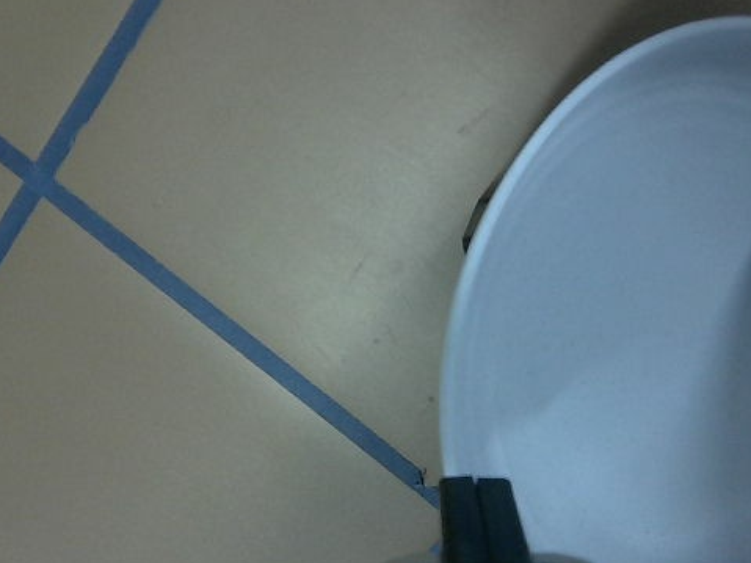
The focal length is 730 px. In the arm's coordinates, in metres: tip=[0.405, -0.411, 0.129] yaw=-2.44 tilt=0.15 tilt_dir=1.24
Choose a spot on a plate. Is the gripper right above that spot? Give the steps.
Plate: pixel (681, 348)
Spot straight below the gripper: (482, 450)
Gap right in the picture ~ 0.061 m
Gap up in the picture ~ 0.013 m
Picture right, in the arm's axes = (cos(yaw), sin(yaw)) = (cos(-2.44), sin(-2.44)) = (-0.764, -0.645)
Picture up, in the arm's axes = (-sin(yaw), cos(yaw)) = (0.645, -0.764)
Move = gap right * picture right + gap up * picture up = 0.061 * (-0.764, -0.645) + 0.013 * (0.645, -0.764) = (-0.038, -0.049) m
Goal = tip + move = (0.405, -0.411) + (-0.038, -0.049) = (0.367, -0.460) m
Distance to move = sqrt((-0.038)**2 + (-0.049)**2) = 0.062 m
Lined up (within 0.02 m)? 0.062 >= 0.02, so no
